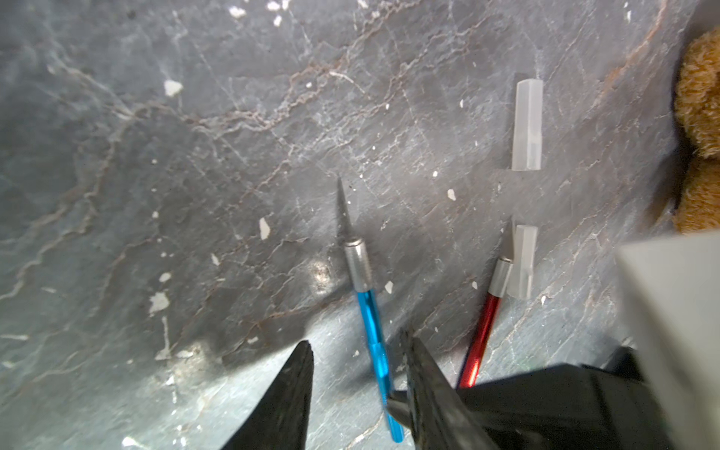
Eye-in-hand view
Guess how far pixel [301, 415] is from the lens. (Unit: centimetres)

About 8.3 centimetres

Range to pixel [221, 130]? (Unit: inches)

About 2.9 inches

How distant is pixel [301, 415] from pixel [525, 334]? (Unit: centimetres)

About 16.8 centimetres

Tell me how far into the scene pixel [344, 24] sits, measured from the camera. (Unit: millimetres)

About 82 millimetres

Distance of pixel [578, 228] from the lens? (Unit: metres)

About 0.177 metres

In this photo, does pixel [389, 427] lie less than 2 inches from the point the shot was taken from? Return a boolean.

False

